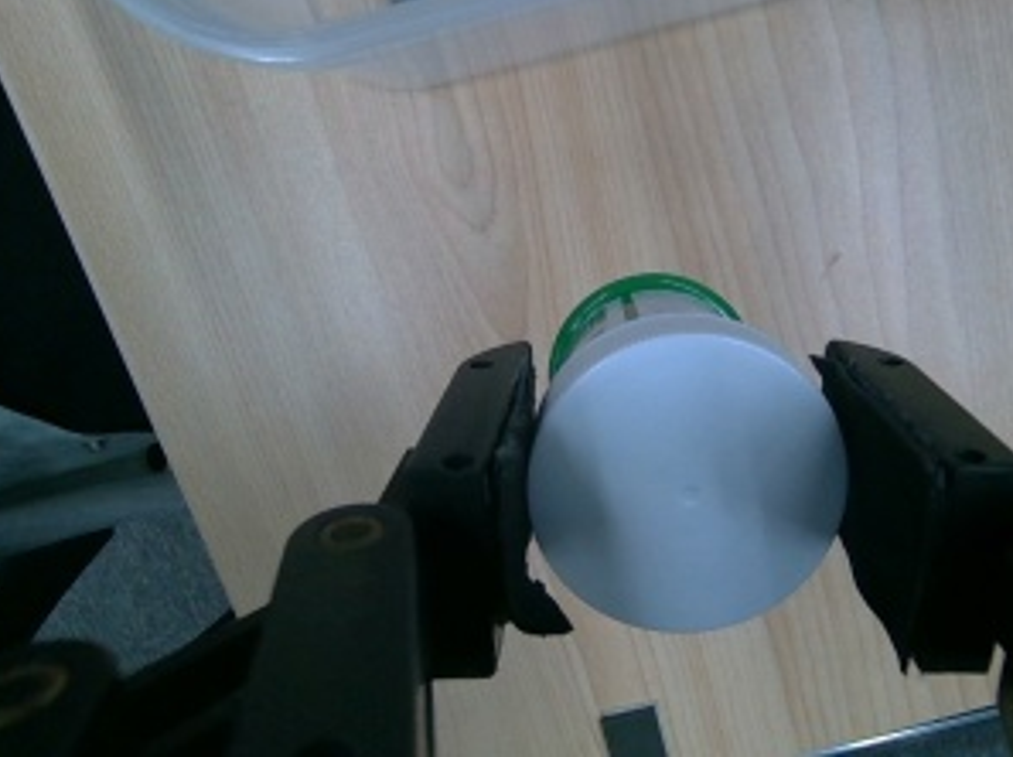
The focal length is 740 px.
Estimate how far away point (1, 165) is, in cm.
27.3
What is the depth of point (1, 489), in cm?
33.0
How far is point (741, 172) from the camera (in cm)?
22.3
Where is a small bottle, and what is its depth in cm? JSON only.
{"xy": [683, 482], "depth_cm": 8.5}
